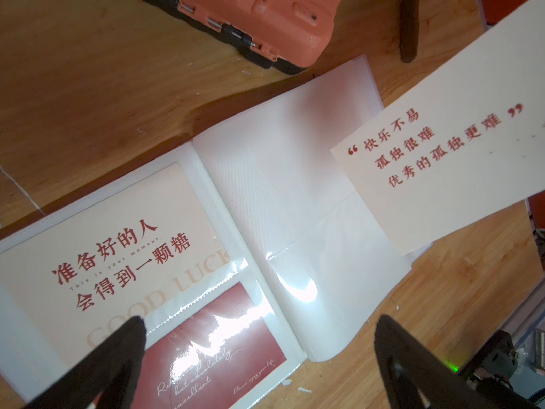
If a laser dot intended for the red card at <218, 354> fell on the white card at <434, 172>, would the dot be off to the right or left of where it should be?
Right
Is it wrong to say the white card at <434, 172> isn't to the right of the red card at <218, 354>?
Yes
